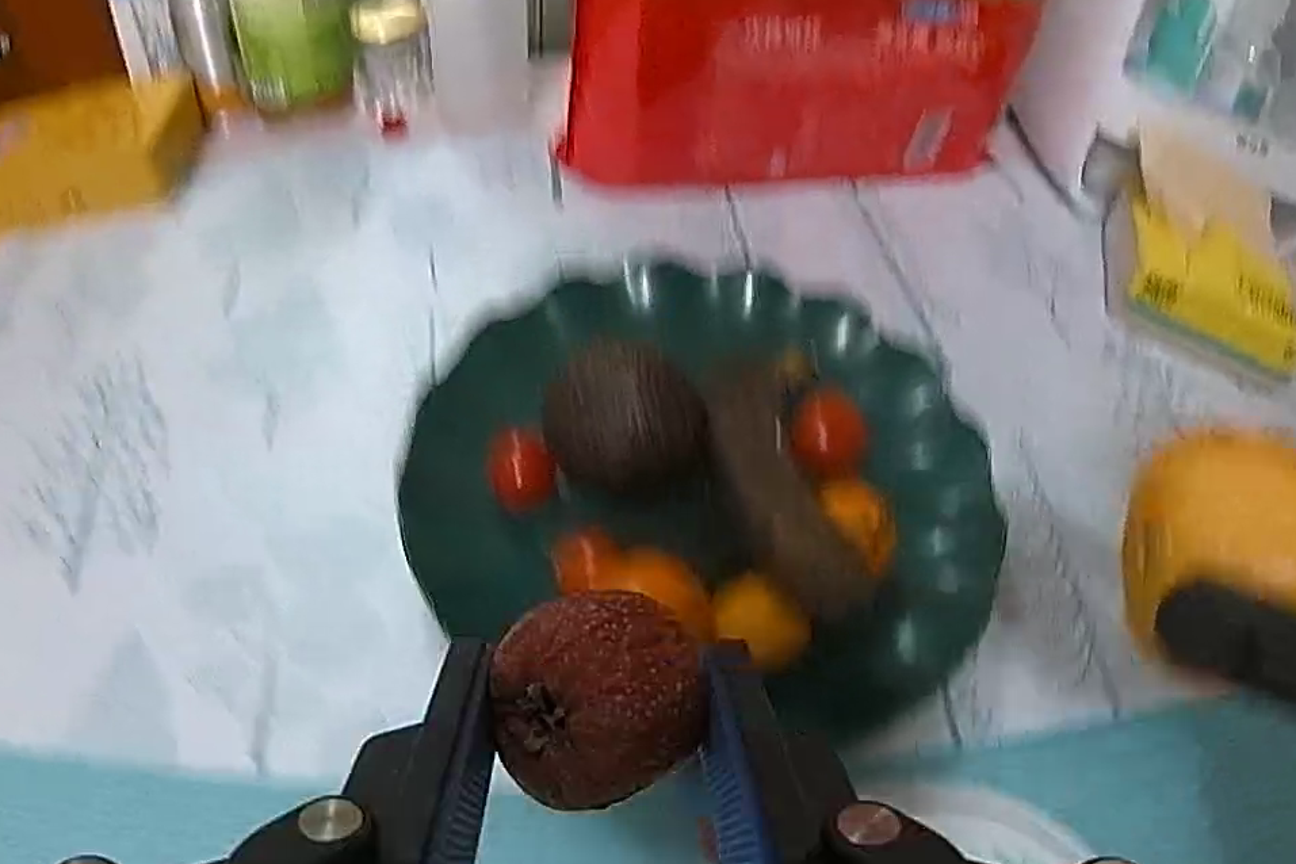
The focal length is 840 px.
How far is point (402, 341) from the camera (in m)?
0.389
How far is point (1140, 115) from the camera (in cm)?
39.3
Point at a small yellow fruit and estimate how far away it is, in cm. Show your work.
Location: (750, 611)
Edge pixels: (719, 588), (799, 655)
Size in the image = √((799 − 719)² + (655 − 588)²) = 104 px
Actual size ≈ 3.7 cm
Depth = focal length × actual size / size in the image = 840 × 3.7 / 104 = 29.9 cm
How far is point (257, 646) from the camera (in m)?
0.294
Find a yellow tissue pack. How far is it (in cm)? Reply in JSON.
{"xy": [96, 146], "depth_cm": 42.4}
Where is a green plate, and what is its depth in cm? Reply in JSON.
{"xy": [480, 562], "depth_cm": 30.5}
